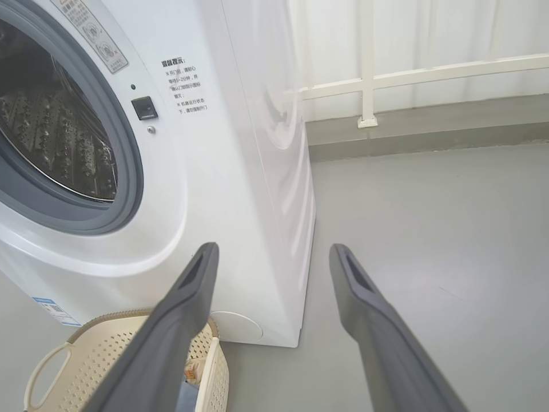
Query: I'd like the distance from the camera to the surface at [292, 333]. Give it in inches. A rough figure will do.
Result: ~18 inches
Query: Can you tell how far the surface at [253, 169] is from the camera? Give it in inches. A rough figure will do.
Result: ~12 inches
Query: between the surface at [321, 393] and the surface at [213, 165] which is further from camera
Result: the surface at [321, 393]
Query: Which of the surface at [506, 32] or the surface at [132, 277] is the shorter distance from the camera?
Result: the surface at [132, 277]
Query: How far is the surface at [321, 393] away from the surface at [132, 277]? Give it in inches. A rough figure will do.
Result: ~15 inches
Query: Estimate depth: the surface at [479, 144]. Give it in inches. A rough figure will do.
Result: ~38 inches
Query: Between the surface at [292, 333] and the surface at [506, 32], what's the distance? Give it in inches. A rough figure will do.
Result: ~45 inches
